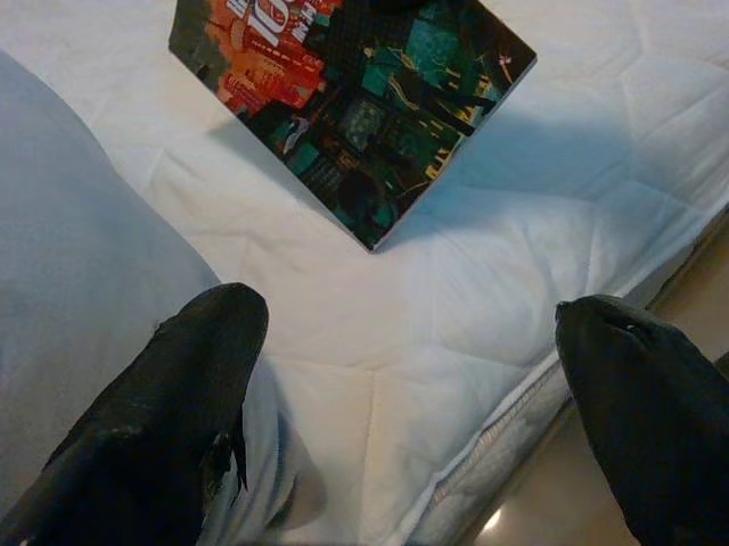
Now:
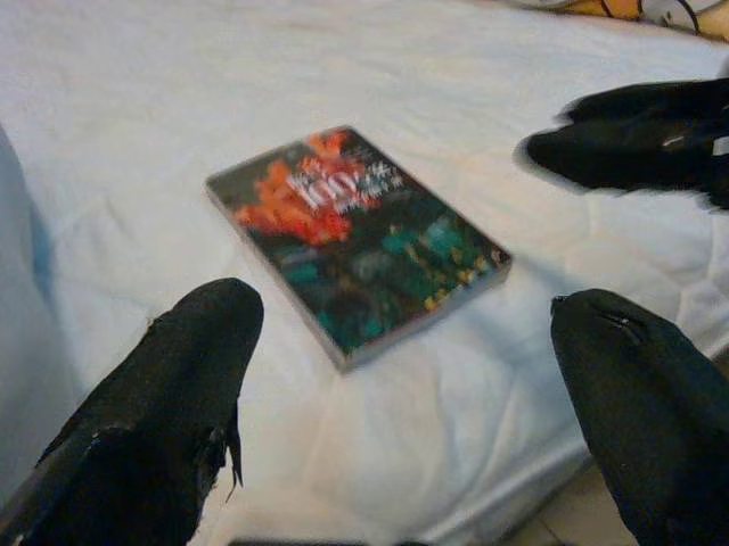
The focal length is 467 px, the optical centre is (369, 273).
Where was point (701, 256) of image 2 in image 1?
out of view
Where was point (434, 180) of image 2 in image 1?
hidden
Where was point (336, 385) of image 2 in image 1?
[436, 256]
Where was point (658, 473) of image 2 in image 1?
on the gripper
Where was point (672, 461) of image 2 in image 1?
on the gripper
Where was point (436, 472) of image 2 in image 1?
[543, 309]
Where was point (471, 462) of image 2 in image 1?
[570, 294]
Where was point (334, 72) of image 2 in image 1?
out of view
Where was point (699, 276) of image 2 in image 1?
out of view
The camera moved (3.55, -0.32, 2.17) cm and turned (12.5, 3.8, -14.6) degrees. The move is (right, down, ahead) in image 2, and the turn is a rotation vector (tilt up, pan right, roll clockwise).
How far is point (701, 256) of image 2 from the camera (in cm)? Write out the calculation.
Same point in image 1: out of view, so can't triangulate
Depth ≈ 41.6 cm
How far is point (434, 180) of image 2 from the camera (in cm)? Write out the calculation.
Same point in image 1: hidden, so can't triangulate
Depth ≈ 42.7 cm
